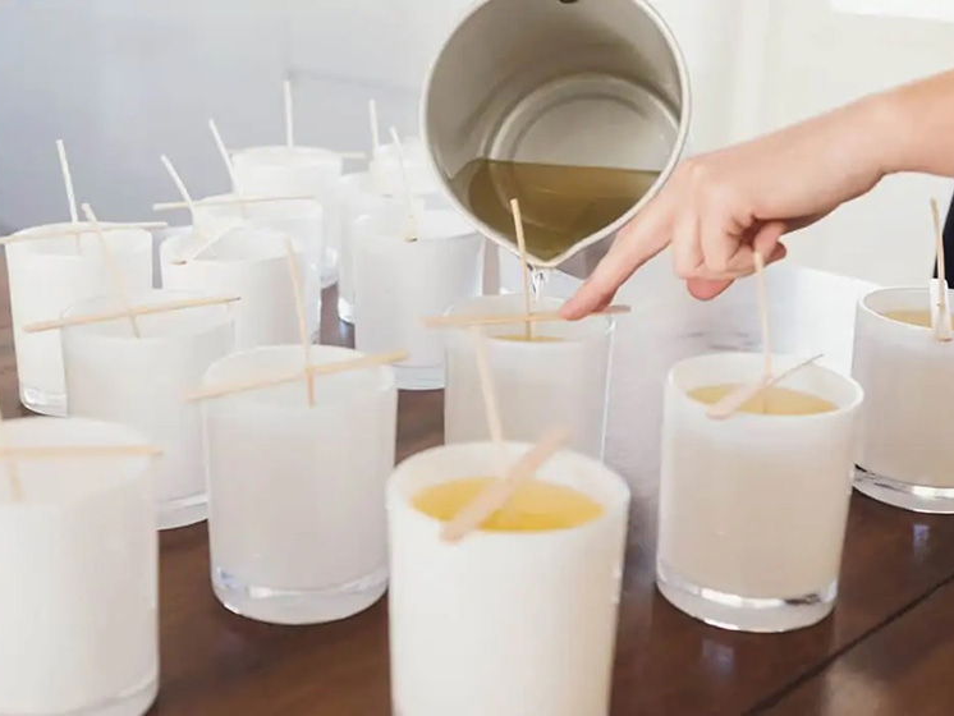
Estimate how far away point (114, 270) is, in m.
0.870
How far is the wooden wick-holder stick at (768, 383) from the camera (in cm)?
74.9
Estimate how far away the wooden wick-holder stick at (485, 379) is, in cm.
63.4
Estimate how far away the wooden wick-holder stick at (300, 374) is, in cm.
74.4
